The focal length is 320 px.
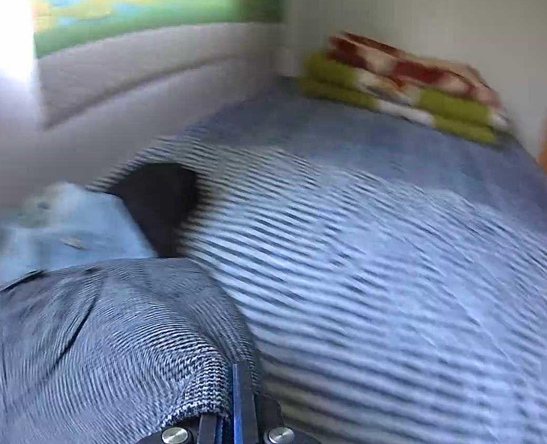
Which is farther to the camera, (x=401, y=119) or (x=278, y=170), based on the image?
(x=401, y=119)

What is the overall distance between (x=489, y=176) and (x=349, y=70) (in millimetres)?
705

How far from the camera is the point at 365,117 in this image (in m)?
1.224

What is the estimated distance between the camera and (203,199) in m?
0.630

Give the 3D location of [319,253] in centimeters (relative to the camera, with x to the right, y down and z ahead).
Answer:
(7.4, 4.9, 50.9)

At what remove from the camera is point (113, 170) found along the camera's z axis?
2.452 ft

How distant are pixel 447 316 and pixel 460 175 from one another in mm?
618

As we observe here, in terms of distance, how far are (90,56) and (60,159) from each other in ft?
0.802

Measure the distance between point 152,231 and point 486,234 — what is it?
0.649 metres

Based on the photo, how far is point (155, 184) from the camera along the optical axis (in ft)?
1.715

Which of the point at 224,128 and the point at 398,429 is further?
the point at 224,128

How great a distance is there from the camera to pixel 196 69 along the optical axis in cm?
98.1

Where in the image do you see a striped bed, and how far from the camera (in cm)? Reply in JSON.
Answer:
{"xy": [410, 259], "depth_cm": 50.6}

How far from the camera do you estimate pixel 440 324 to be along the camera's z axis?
1.304 ft

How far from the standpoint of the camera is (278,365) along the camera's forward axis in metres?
0.345

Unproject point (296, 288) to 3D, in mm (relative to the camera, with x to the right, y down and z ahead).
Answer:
(33, 92, 446)

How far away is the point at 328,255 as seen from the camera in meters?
0.507

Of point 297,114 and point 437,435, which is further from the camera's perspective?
point 297,114
